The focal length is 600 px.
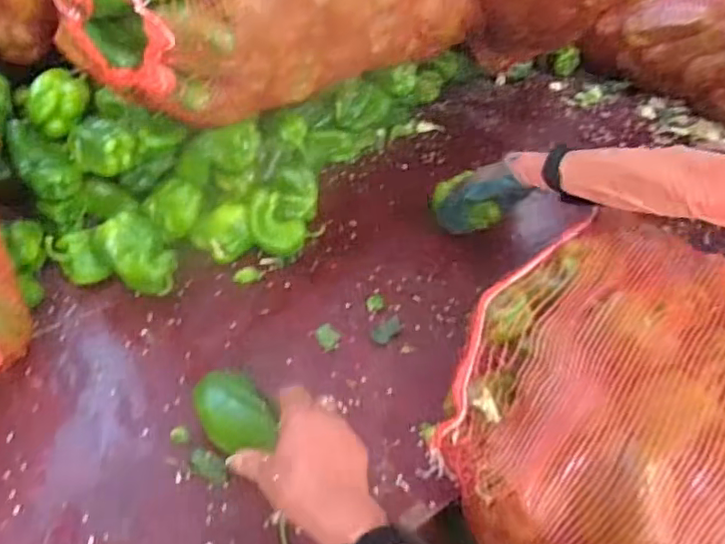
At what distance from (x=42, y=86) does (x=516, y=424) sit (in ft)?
2.559

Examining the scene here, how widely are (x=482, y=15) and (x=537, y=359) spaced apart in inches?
30.10

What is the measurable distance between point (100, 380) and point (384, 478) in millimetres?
360

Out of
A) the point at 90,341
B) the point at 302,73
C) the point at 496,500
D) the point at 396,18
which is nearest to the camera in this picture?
the point at 496,500

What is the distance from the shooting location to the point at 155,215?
84.6 cm

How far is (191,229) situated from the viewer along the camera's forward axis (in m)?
0.900

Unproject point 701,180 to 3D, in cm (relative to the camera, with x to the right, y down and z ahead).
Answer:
(38.7, -10.8, 76.5)

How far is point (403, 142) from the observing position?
1219 millimetres

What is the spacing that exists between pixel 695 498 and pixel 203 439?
0.479m

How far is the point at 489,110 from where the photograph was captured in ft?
4.579

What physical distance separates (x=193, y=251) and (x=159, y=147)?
6.58 inches

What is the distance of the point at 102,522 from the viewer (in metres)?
0.583

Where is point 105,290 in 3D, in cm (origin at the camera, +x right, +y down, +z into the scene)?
(-38.0, 2.8, 84.1)

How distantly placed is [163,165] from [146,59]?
0.708 feet

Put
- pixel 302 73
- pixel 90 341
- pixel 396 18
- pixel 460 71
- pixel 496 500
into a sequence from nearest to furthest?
pixel 496 500
pixel 90 341
pixel 302 73
pixel 396 18
pixel 460 71

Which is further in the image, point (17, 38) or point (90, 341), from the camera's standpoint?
point (17, 38)

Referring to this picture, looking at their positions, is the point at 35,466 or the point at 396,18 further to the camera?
the point at 396,18

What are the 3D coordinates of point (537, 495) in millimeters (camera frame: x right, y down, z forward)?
(159, 208, 598)

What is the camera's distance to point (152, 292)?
32.25 inches

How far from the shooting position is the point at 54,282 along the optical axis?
2.746ft

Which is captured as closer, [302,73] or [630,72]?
[302,73]

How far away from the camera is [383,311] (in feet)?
2.860

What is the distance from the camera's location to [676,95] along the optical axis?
4.765ft
